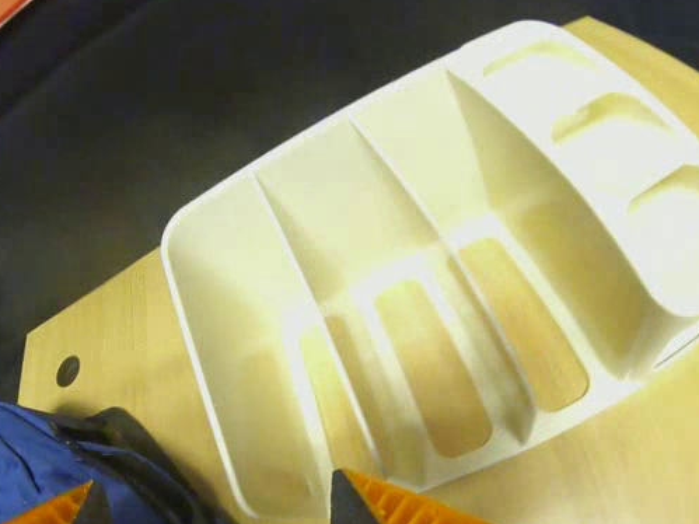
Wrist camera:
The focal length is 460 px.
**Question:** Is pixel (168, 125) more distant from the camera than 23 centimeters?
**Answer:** Yes.

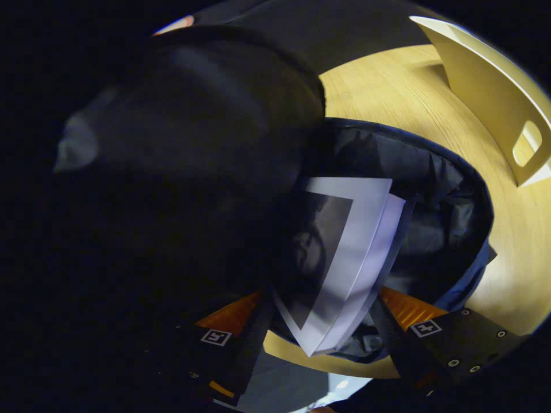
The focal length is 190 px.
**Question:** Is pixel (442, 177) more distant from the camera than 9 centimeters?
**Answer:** Yes.

